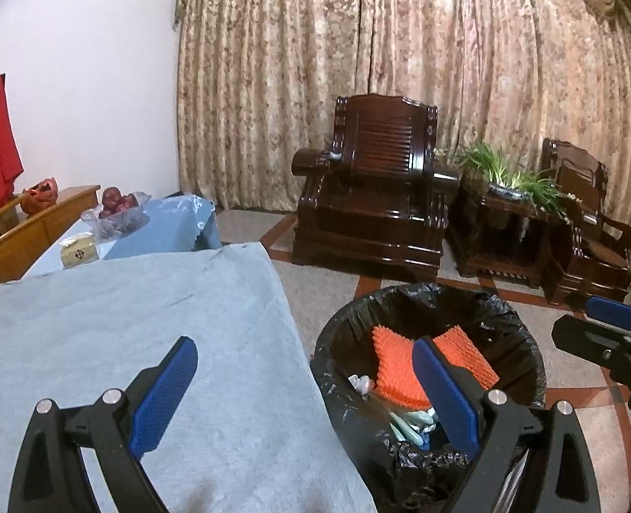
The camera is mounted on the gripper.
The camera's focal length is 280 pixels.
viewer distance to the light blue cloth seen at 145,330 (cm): 39
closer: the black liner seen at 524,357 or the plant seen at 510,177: black liner
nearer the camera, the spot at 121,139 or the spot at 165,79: spot at 121,139
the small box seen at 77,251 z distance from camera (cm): 55
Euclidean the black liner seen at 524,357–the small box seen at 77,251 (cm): 100
